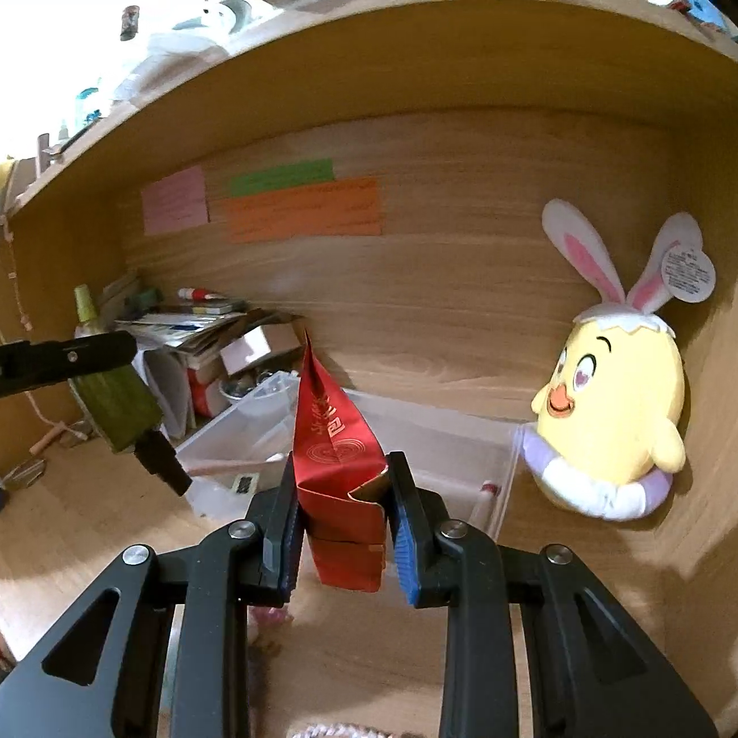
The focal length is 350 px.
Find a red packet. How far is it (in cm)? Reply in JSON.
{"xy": [338, 457], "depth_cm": 9.9}
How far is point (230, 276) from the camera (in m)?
0.454
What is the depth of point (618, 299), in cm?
23.0
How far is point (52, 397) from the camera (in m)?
0.422
